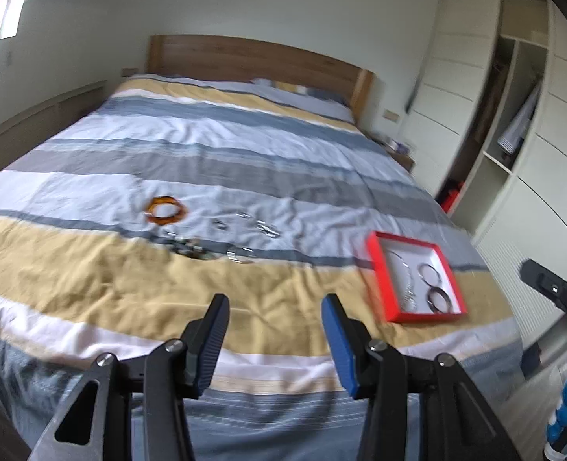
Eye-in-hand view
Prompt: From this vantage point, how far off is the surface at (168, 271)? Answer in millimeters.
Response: Around 336 millimeters.

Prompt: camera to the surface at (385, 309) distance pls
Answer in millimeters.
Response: I'd estimate 385 millimeters.

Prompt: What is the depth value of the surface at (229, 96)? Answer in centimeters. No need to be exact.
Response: 131 centimeters.

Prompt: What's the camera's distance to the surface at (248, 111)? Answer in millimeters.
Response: Roughly 1207 millimeters.

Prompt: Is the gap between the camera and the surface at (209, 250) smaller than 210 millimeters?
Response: Nope.

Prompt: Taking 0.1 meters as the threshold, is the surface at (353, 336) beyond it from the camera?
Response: Nope.

